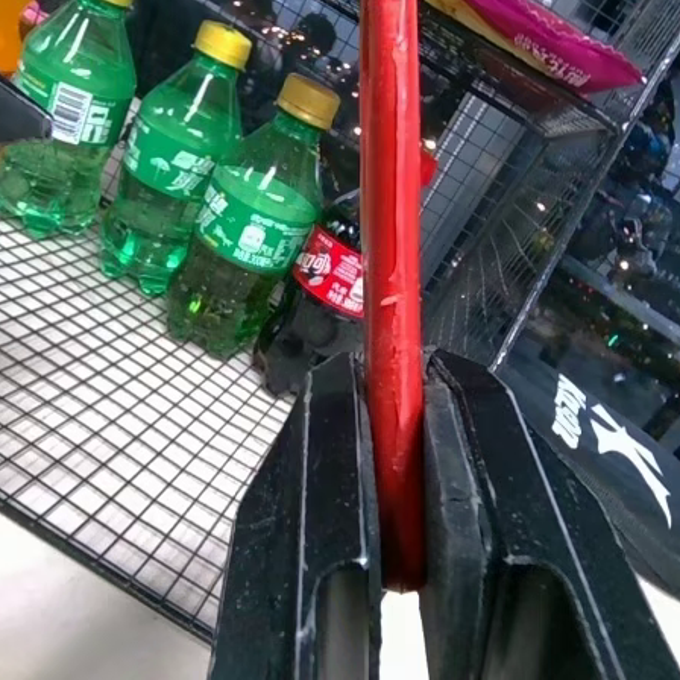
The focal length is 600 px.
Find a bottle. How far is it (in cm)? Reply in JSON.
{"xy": [185, 125], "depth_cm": 31.9}
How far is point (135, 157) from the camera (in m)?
0.327
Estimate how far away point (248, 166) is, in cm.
30.7
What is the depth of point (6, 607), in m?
0.173
